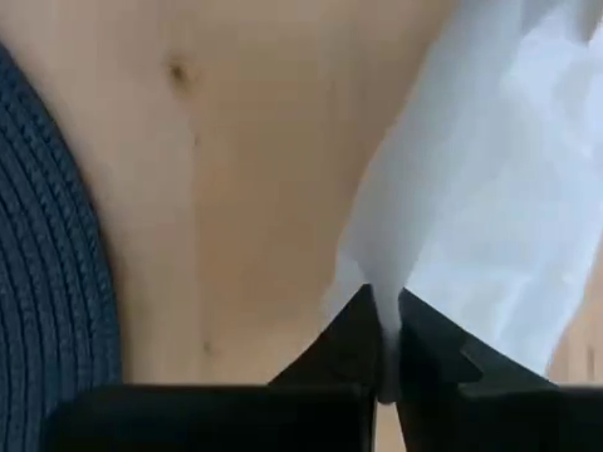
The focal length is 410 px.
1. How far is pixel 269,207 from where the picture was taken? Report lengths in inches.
6.3 inches
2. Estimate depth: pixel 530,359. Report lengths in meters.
0.180 meters
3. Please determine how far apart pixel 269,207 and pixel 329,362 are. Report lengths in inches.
4.0 inches
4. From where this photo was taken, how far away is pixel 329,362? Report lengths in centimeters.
6.3 centimeters
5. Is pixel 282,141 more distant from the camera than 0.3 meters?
no
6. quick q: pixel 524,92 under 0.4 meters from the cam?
yes
